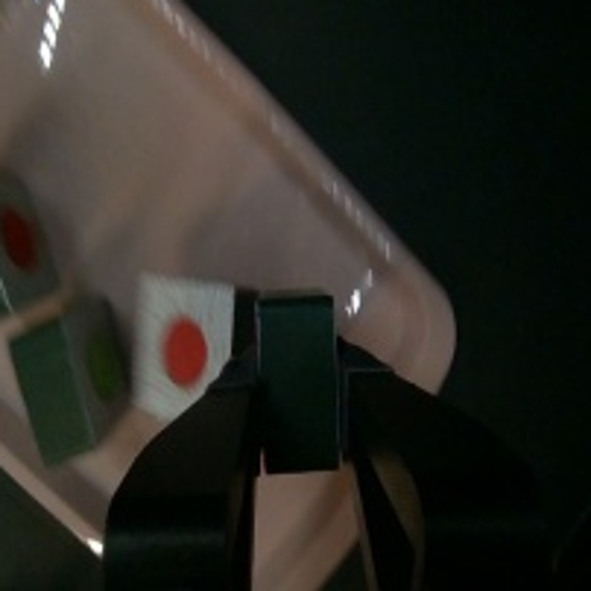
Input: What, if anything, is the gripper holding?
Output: A dark green block.
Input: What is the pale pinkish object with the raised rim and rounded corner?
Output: It is a shallow tray.
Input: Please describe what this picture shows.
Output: In a dimly lit scene, a dark gripper holds a dark green block over a pale pink tray containing other blocks, some marked with red or green spots.
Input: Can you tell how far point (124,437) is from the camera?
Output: 19.3 cm
